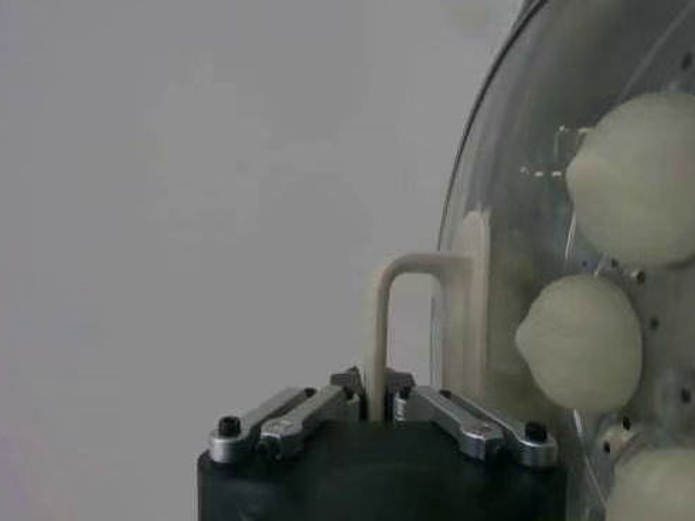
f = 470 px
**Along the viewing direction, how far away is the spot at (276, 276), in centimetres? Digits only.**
49.2

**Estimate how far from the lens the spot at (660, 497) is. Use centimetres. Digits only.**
16.5

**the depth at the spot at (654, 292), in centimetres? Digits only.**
22.2

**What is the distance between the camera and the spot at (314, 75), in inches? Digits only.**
19.9

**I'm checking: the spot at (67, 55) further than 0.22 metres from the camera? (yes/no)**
Yes.

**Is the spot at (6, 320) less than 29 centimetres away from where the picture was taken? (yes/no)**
No.

